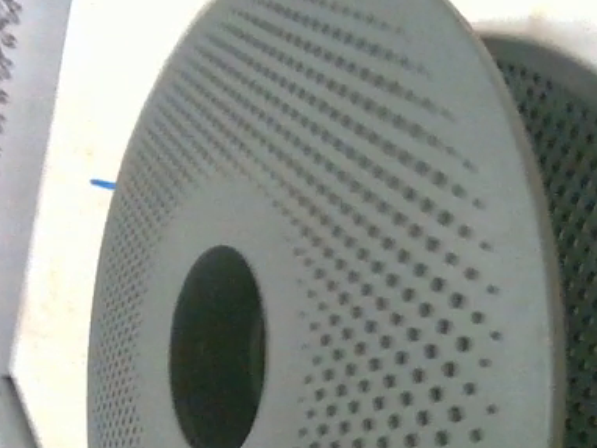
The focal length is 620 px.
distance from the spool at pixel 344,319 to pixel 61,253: 50.4 centimeters
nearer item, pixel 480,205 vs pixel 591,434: pixel 480,205
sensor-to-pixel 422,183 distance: 9.9 centimeters
